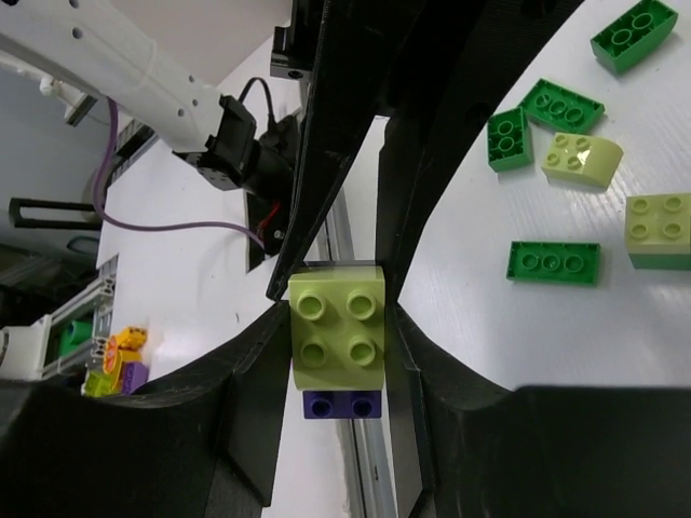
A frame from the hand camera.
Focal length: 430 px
Q: Robot gripper fingers open to 3 inches: is the dark green lego at (x=559, y=263) too wide to fit between them? (Y/N)
A: N
Q: The dark green top brick at (x=555, y=107) stays put; if you carried the pale yellow-green studded plastic brick at (x=337, y=301) there, would you move it right or left across the image?
A: Right
Q: Which horizontal direction does the pale yellow-green studded plastic brick at (x=337, y=301) take toward the dark green lego at (x=559, y=263) in this image, right or left?
A: Right
Q: On screen, relative to the dark green top brick at (x=555, y=107), is the dark green lego at (x=559, y=263) up or down?
A: Down
Q: If the robot picked up the dark green top brick at (x=555, y=107) and carried it over to the pale yellow-green studded plastic brick at (x=337, y=301), would it move up or down in the image?
A: Down
Q: Measured from the camera, is the dark green lego at (x=559, y=263) farther or closer than the pale yellow-green studded plastic brick at (x=337, y=301)?
A: Farther
Q: Destination is the pale yellow-green studded plastic brick at (x=337, y=301). Moving the dark green top brick at (x=555, y=107) there: closer to the camera or farther from the camera?
A: Closer
